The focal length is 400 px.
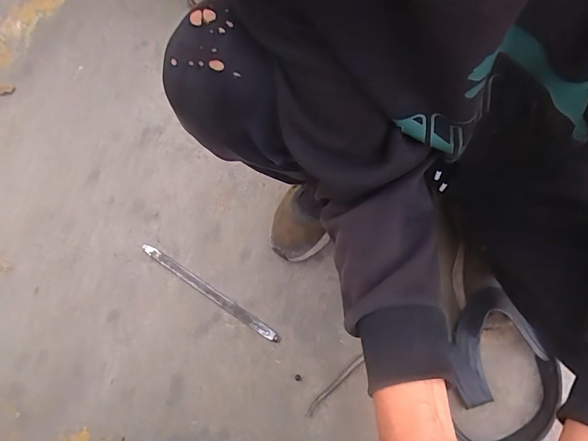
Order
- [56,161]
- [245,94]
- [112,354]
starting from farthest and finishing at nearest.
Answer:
[56,161]
[112,354]
[245,94]

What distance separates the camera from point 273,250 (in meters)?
0.698

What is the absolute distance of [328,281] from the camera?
0.707 metres

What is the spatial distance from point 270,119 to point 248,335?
0.457m

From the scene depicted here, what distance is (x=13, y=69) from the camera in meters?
0.853

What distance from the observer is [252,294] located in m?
0.710

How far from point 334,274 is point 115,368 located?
397 mm

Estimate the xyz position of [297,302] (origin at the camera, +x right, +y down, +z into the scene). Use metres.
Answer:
(0.008, 0.143, 0.704)

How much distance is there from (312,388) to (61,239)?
0.524 m

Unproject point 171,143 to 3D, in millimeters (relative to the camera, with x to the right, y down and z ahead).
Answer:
(-240, -150, 795)

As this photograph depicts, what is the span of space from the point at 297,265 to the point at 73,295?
0.394 meters

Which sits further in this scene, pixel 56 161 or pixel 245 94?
pixel 56 161

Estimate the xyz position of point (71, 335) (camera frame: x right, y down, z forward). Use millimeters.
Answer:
(-374, 194, 689)

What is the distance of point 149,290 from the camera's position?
71.8 centimetres

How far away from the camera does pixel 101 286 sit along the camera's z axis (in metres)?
0.713

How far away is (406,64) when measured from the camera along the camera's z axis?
0.263 m

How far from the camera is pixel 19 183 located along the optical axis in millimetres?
780

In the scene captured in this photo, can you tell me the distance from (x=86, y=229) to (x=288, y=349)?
0.434 m

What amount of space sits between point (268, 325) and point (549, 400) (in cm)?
47.3

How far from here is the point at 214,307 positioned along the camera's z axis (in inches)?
27.67

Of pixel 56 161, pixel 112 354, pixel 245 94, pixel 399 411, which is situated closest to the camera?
pixel 399 411

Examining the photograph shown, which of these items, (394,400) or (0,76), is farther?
(0,76)

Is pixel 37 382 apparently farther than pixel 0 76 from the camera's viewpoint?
No
